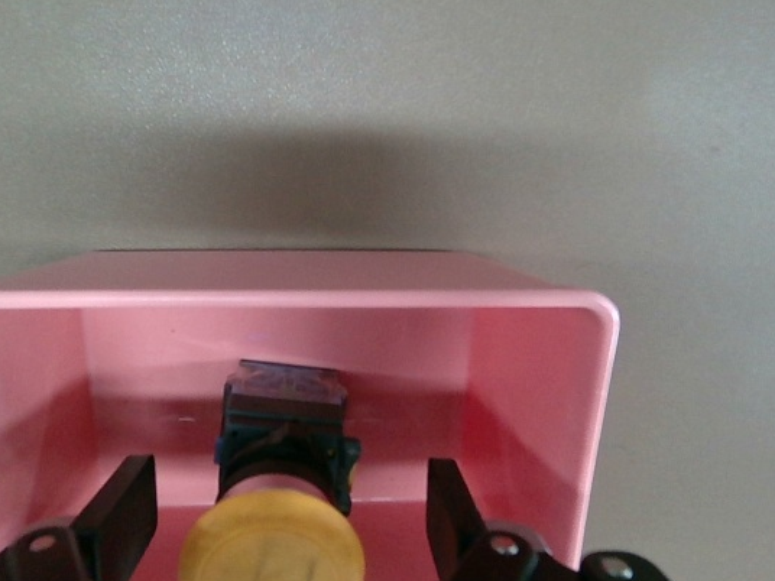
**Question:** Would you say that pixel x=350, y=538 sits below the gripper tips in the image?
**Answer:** yes

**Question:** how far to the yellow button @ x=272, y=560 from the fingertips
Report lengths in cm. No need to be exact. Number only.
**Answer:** 5

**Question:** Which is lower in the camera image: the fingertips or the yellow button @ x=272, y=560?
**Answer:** the yellow button @ x=272, y=560

